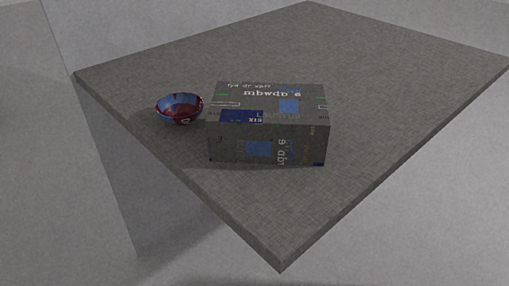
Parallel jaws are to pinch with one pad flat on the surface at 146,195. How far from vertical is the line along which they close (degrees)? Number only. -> 90
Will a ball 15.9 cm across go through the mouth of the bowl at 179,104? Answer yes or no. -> No.
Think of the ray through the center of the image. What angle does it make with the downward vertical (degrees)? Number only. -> 51
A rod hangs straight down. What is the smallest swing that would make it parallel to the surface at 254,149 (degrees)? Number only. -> 0
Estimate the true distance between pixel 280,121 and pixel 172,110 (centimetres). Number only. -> 26.5
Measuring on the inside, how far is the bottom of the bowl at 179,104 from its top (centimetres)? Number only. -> 3.3
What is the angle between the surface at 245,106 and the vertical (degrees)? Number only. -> 90
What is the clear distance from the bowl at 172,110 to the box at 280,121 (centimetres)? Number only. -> 3.0
